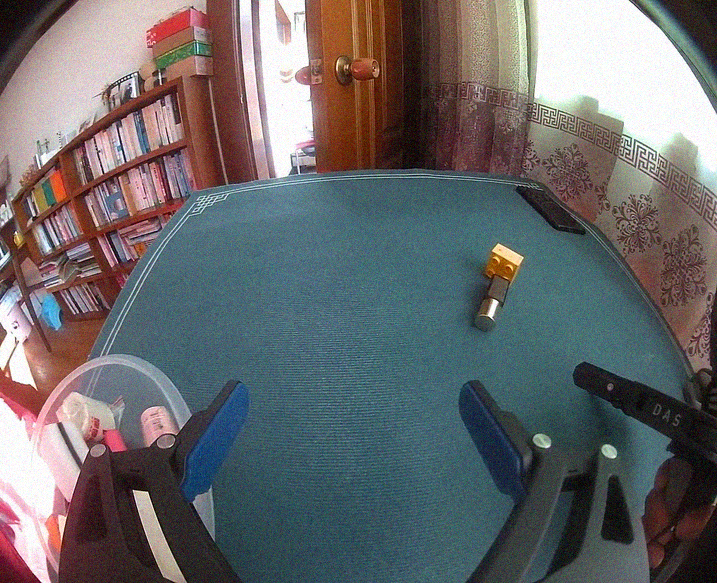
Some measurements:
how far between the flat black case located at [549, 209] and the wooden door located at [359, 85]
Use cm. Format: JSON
{"answer_cm": 48.8}

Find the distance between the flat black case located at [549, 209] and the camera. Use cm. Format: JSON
{"answer_cm": 37.9}

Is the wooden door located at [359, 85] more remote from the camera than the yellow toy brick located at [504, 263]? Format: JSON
{"answer": true}

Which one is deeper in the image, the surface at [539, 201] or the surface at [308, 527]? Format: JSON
{"answer": "surface at [539, 201]"}

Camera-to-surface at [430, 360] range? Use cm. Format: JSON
{"answer_cm": 20.0}

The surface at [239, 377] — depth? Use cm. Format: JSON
{"answer_cm": 19.4}

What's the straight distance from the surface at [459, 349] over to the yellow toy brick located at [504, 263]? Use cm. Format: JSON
{"answer_cm": 10.5}

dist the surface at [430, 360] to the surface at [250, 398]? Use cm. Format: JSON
{"answer_cm": 13.7}

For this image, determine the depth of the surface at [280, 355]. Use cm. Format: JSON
{"answer_cm": 20.8}

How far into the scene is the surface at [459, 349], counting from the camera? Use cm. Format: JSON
{"answer_cm": 20.5}

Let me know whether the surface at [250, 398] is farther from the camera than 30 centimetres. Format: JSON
{"answer": false}

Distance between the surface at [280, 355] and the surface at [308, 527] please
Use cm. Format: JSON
{"answer_cm": 12.9}

